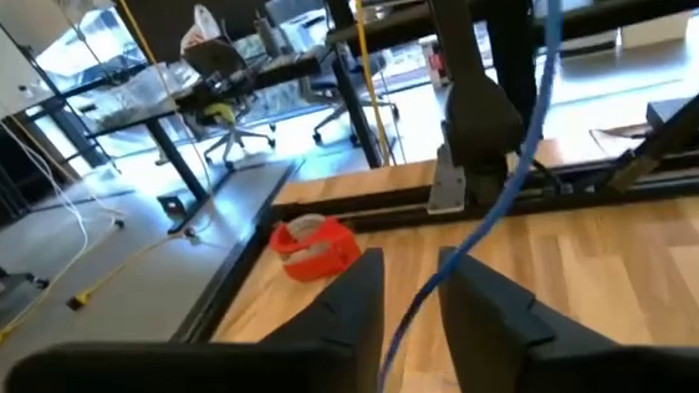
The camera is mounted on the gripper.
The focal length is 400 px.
* **the spot at (x=51, y=296) distance to camera (feet):** 8.9
* **3D dist the spot at (x=552, y=182) to the spot at (x=565, y=80) (feet):** 7.9
* **the spot at (x=171, y=203) distance to camera (feet):** 10.2
* **measured depth of the spot at (x=328, y=184) (feet):** 2.5
* **the spot at (x=552, y=182) camera distance (feet):** 1.7
* **distance the spot at (x=146, y=6) to the spot at (x=171, y=203) (feet):** 5.3
